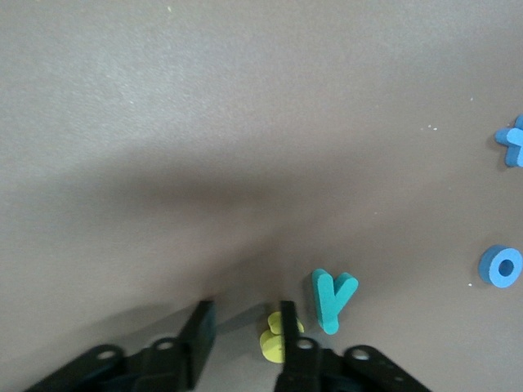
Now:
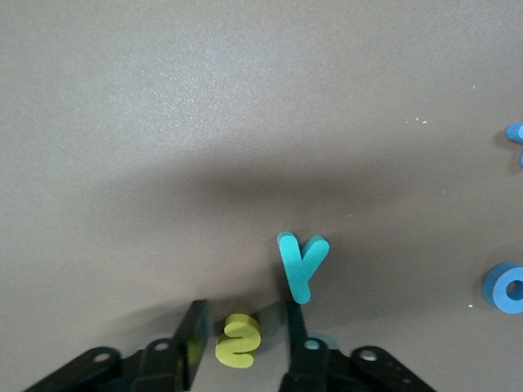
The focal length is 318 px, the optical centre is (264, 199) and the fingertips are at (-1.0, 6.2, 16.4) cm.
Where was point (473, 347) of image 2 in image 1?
[473, 320]
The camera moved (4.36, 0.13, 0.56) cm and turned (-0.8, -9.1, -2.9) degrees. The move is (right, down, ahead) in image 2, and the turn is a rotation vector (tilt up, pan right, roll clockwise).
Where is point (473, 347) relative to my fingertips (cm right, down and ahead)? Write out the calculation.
In image 1: (473, 320)
Lens distortion: small
Without the rotation = (473, 320) rotated by (0.8, 9.1, 2.9) degrees = (545, 343)
Disparity in x = 545 - 473 = 72 px
Pixels from centre = 545 - 264 = 281 px
Depth = (focal length · move right - pixels from centre · move ahead) / disparity = (318 · 4.36 - 281 · 0.56) / 72 = (1386.48 - 157.36) / 72 = 1229.12 / 72 = 17.1 cm
Right of the camera ≈ 11.4 cm
Down from the camera ≈ 8.1 cm
Offset = (right, down, depth) - fingertips = (11.4, 8.1, 17.1) - (-1.0, 6.2, 16.4) = (12.4, 1.9, 0.7) cm
Between the fingers? no
